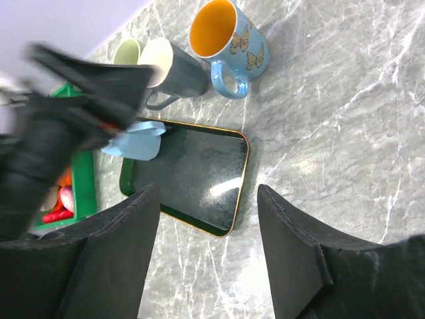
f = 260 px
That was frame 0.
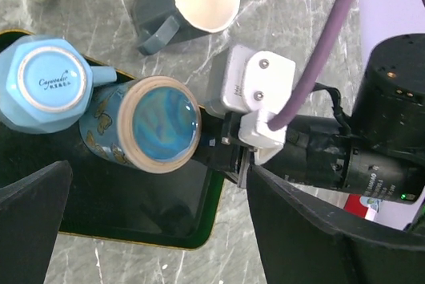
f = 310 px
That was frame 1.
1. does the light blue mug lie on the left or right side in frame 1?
Left
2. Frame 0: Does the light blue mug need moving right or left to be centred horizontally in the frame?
Right
